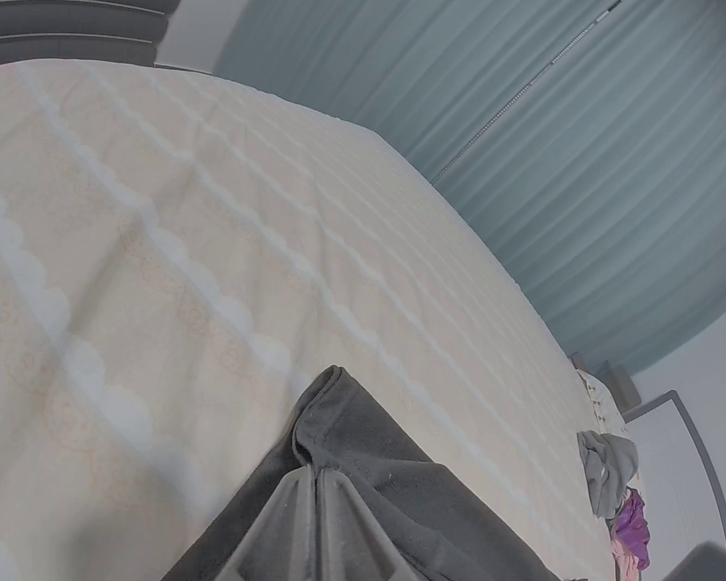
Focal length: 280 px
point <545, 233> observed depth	134.5 cm
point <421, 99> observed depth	131.4 cm
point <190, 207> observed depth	17.3 cm
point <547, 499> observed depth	27.8 cm
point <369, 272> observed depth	28.4 cm
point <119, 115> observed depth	18.5 cm
